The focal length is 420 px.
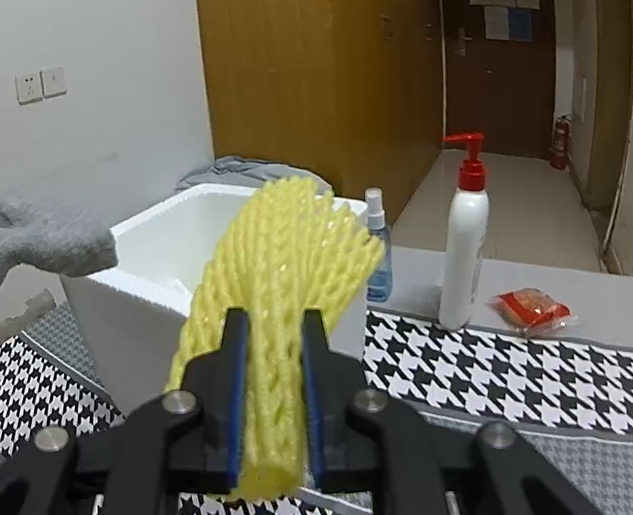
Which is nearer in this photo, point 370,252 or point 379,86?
point 370,252

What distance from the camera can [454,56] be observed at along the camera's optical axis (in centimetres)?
333.4

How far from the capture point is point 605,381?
32.9cm

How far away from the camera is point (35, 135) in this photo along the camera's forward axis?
983mm

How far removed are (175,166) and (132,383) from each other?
1.415 meters

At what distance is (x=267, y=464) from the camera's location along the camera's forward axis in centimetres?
9.6

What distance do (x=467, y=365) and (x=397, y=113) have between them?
2.026m

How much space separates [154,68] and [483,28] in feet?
9.919

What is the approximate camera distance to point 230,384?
0.086 m

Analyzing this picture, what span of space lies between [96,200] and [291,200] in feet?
4.312

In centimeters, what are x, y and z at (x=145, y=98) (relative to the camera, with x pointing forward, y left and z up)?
(133.1, 60.4, 55.9)

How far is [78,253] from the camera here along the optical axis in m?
0.183

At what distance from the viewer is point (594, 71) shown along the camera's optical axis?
2131 millimetres

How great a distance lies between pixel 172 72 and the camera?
4.677 ft

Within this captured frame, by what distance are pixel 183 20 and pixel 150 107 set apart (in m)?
0.394

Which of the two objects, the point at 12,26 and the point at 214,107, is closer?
the point at 12,26

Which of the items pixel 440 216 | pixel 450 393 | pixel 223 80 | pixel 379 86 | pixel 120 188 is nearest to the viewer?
pixel 450 393

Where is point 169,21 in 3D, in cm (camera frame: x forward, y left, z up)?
(133.4, 54.2, 88.2)

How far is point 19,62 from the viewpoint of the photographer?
34.03 inches

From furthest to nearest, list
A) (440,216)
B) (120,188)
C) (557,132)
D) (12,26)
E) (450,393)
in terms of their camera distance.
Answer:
(557,132) → (440,216) → (120,188) → (12,26) → (450,393)

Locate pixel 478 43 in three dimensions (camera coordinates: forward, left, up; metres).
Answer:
(3.187, -1.482, 1.830)

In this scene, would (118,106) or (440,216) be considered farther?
(440,216)

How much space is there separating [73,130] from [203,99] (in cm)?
64.1
